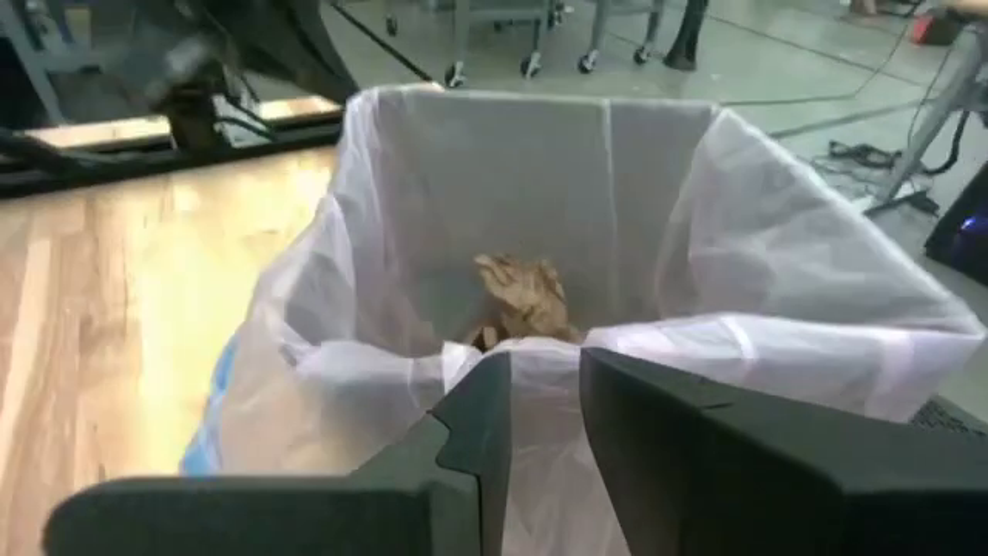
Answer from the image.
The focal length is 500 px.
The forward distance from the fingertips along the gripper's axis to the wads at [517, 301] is 0.16 meters.
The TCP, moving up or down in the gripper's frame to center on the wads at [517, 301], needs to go 0.05 meters down.
